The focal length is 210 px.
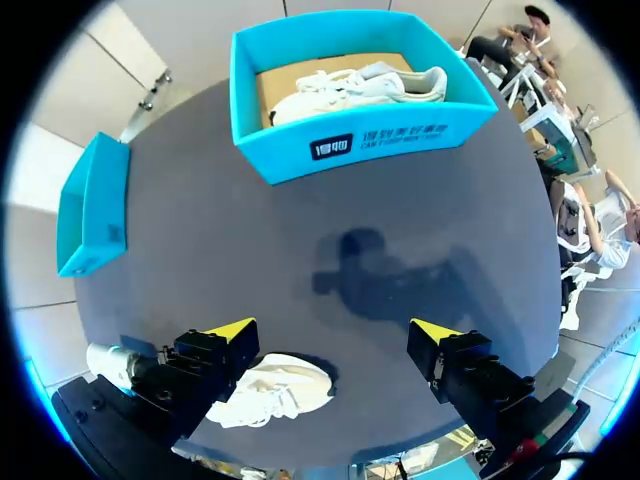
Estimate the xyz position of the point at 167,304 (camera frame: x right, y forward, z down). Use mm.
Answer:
(-334, 315, 118)

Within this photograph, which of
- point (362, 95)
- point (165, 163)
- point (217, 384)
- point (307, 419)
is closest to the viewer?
point (217, 384)

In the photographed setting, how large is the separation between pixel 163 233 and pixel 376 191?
16.36 inches

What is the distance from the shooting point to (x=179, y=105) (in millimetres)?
337

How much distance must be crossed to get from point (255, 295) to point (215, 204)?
0.174m

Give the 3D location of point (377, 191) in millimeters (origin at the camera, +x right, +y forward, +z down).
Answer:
(71, 326, -88)

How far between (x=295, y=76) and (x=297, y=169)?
0.248 metres

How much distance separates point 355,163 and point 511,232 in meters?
0.355

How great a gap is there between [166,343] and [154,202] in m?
0.306

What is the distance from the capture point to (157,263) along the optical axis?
31.8cm

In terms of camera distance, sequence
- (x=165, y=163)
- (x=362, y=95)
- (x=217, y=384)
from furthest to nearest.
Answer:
(x=165, y=163), (x=362, y=95), (x=217, y=384)

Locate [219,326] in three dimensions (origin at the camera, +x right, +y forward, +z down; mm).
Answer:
(-202, 314, 142)

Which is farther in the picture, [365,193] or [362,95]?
[365,193]

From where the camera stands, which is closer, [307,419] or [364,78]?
[364,78]

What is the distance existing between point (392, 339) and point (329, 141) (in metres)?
0.312

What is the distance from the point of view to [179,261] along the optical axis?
0.319 metres

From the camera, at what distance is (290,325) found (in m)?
0.316

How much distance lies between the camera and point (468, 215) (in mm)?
326

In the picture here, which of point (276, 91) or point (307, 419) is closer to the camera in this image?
point (307, 419)

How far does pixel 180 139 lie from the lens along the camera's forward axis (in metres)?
0.331

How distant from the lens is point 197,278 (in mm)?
318

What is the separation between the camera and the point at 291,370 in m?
0.267

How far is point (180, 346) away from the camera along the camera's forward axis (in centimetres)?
6.1
